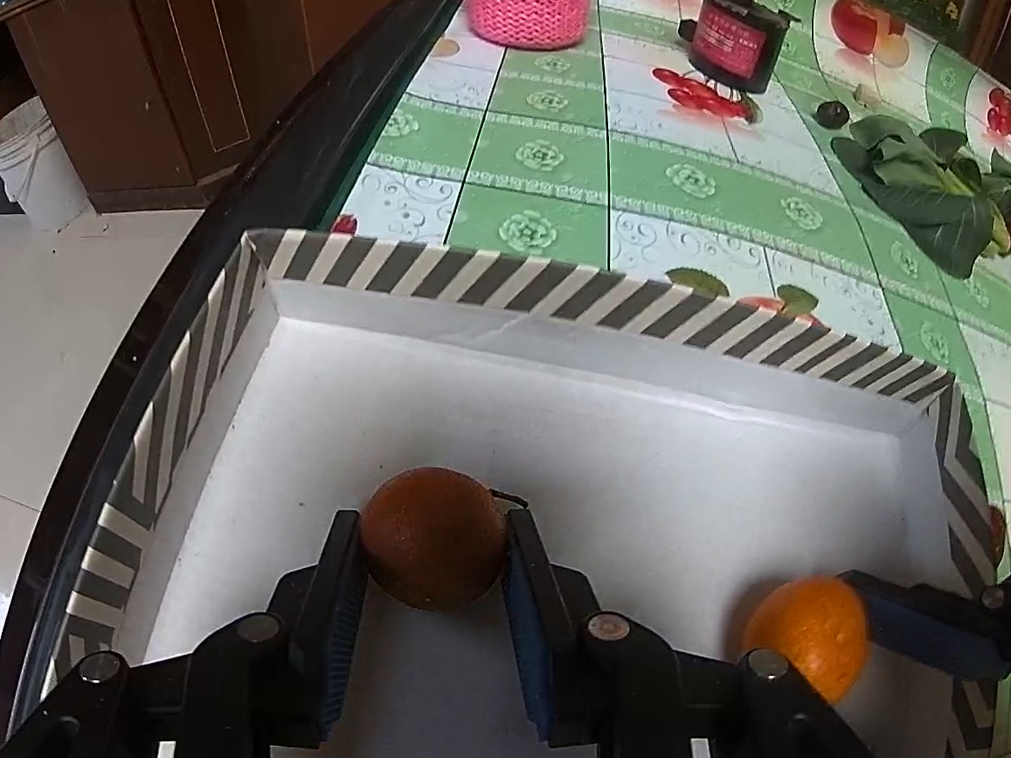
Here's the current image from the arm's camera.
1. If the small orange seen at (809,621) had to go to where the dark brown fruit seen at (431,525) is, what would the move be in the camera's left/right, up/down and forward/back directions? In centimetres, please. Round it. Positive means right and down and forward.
(-8, -2, 1)
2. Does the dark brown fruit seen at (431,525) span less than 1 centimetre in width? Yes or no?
No
